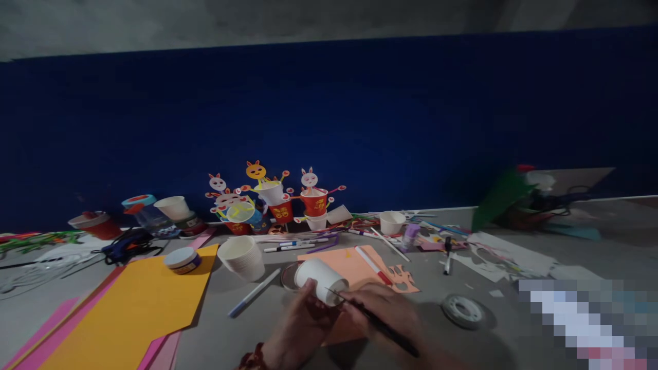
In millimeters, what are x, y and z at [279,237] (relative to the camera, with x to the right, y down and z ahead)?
(-132, 204, 495)

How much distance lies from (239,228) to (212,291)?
20.4 centimetres

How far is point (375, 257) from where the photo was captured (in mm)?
410

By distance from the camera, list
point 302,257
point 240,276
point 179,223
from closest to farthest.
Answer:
point 240,276 → point 302,257 → point 179,223

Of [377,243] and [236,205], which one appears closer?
[236,205]

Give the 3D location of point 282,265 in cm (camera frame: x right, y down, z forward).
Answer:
(-9.9, 25.7, 40.1)

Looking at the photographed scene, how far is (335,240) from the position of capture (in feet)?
1.557

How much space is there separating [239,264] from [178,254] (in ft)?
0.645

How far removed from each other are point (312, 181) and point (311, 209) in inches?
4.07

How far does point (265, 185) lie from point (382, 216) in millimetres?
362

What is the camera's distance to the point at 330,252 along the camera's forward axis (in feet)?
1.431

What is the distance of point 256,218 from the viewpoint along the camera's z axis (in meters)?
0.445

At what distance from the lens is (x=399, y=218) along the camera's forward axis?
0.489 m

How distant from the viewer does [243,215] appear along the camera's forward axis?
1.432ft

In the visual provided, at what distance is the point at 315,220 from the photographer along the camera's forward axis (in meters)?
0.481

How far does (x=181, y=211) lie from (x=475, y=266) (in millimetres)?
789

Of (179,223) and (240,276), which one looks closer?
(240,276)

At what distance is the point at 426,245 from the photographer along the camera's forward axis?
433 mm

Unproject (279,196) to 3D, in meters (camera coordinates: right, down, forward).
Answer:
(-0.118, 0.036, 0.444)

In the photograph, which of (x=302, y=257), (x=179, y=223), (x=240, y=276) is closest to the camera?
(x=240, y=276)

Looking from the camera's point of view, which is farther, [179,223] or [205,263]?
[179,223]

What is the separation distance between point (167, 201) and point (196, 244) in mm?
191

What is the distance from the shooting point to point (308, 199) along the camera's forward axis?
443 mm
